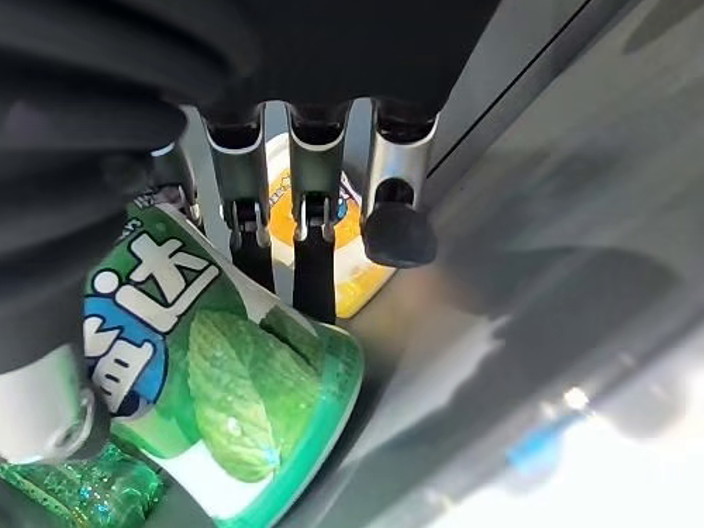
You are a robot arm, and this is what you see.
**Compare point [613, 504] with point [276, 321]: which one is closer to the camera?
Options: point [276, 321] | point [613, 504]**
point [613, 504]

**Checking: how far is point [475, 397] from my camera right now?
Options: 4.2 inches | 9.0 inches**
4.2 inches

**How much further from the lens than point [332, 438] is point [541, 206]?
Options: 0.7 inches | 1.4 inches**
1.4 inches

